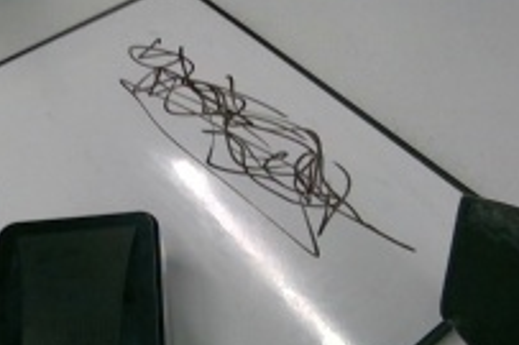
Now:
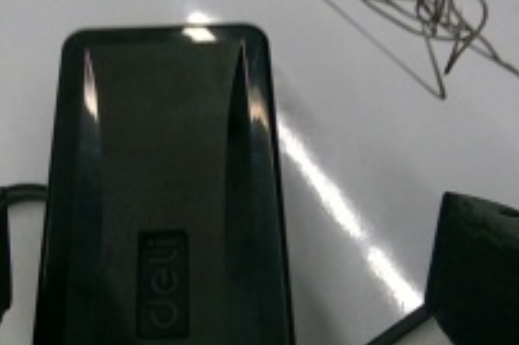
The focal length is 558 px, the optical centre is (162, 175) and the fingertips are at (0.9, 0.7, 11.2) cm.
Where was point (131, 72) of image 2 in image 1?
[47, 256]
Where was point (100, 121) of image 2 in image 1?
[23, 297]
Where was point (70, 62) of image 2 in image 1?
[3, 249]
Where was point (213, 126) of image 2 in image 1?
[111, 297]
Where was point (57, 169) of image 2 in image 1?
out of view
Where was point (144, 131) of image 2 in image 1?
[56, 304]
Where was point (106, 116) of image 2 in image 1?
[27, 293]
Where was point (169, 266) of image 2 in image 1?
out of view
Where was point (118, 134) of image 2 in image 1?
[37, 307]
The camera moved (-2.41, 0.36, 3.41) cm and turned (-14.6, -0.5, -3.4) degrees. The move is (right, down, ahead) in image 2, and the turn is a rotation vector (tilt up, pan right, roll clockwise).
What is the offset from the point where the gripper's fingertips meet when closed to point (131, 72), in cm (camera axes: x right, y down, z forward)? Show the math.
Same point in image 1: (47, 256)
Lens distortion: small
Corrected for the turn = (47, 256) rotated by (14.6, 0.5, 3.4) degrees = (52, 106)
Shift in x = 52 - 131 = -79 px
Pixels from centre = 52 - 162 = -110 px
Depth = (focal length · move right - pixels from centre · move ahead) / shift = (558 · (-2.41) - (-110) · 3.41) / (-79) = (-1344.78 - (-375.1)) / (-79) = -969.68 / (-79) = 12.3 cm
Right of the camera = (x - centre x) · depth / focal length = (131 - 162) · 12.3 / 558 = -0.7 cm
Down from the camera = (y - centre y) · depth / focal length = (72 - 175) · 12.3 / 558 = -2.3 cm
Offset = (right, down, depth) - fingertips = (-0.7, -2.3, 12.3) - (0.9, 0.7, 11.2) = (-1.6, -3.0, 1.1) cm
Between the fingers? no
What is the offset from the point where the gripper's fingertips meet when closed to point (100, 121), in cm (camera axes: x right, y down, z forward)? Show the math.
Same point in image 1: (23, 297)
Lens distortion: small
Corrected for the turn = (23, 297) rotated by (14.6, 0.5, 3.4) degrees = (28, 145)
Shift in x = 28 - 100 = -72 px
Pixels from centre = 28 - 162 = -134 px
Depth = (focal length · move right - pixels from centre · move ahead) / shift = (558 · (-2.41) - (-134) · 3.41) / (-72) = (-1344.78 - (-456.94)) / (-72) = -887.84 / (-72) = 12.3 cm
Right of the camera = (x - centre x) · depth / focal length = (100 - 162) · 12.3 / 558 = -1.4 cm
Down from the camera = (y - centre y) · depth / focal length = (121 - 175) · 12.3 / 558 = -1.2 cm
Offset = (right, down, depth) - fingertips = (-1.4, -1.2, 12.3) - (0.9, 0.7, 11.2) = (-2.3, -1.9, 1.1) cm
Between the fingers? no
